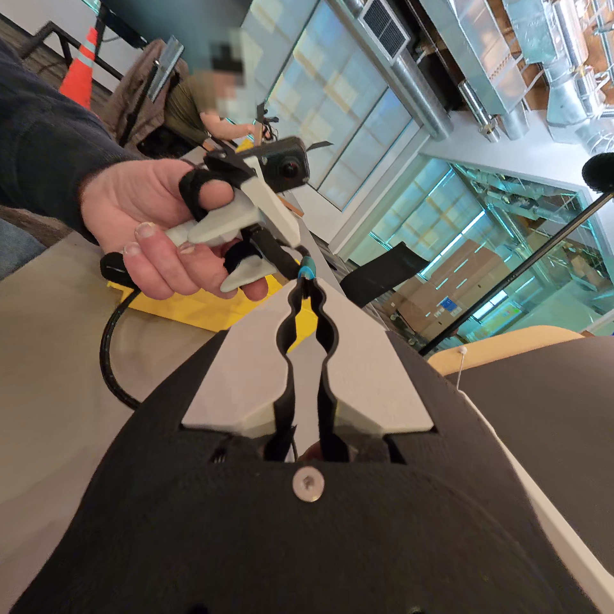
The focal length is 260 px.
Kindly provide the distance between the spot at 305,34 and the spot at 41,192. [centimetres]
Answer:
About 537.0 centimetres
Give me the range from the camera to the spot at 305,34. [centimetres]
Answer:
About 384.3 centimetres
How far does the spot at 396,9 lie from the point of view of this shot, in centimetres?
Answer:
About 354.9 centimetres
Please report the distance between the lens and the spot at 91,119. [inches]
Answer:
About 9.9 inches
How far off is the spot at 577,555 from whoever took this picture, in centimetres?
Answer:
About 18.6 centimetres
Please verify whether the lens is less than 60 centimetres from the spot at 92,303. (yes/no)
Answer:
Yes
